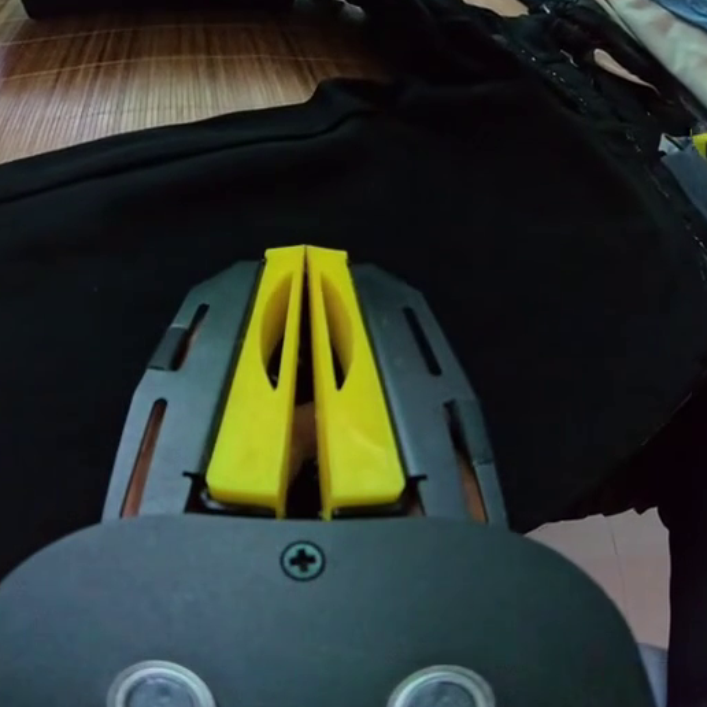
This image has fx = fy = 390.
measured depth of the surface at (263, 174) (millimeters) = 262
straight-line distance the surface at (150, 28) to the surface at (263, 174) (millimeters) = 335
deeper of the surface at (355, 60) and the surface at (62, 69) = surface at (355, 60)
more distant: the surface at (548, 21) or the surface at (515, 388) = surface at (548, 21)
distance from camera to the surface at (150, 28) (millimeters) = 324
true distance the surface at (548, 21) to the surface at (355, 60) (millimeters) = 615
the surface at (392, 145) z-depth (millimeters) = 307
